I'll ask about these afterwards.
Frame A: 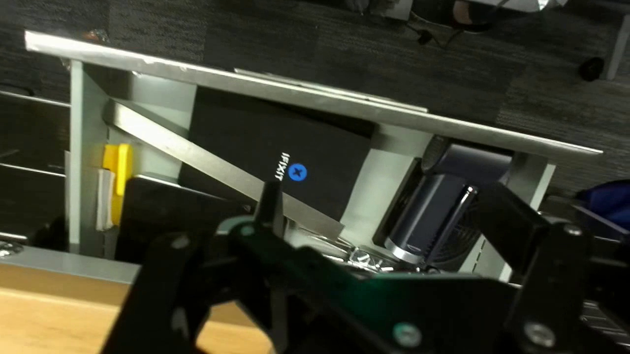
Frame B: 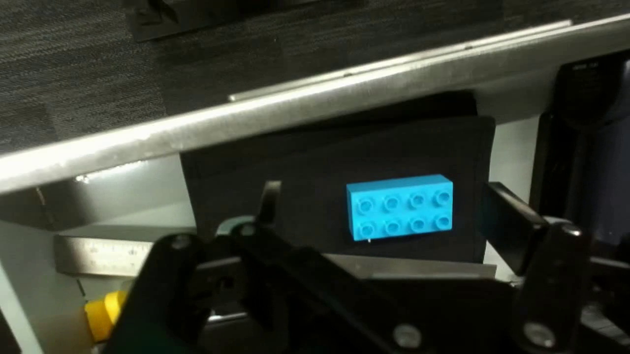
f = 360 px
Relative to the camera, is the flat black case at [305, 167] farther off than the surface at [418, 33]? No
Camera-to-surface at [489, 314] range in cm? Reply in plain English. Somewhere near 8.3 centimetres.
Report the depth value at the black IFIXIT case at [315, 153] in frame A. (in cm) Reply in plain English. Looks like 42.2 centimetres.
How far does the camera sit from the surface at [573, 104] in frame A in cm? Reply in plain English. 122.3 centimetres from the camera.
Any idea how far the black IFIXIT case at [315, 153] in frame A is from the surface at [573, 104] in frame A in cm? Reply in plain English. About 120.5 centimetres, straight-line.
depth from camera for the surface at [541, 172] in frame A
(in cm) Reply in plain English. About 43.8 centimetres.
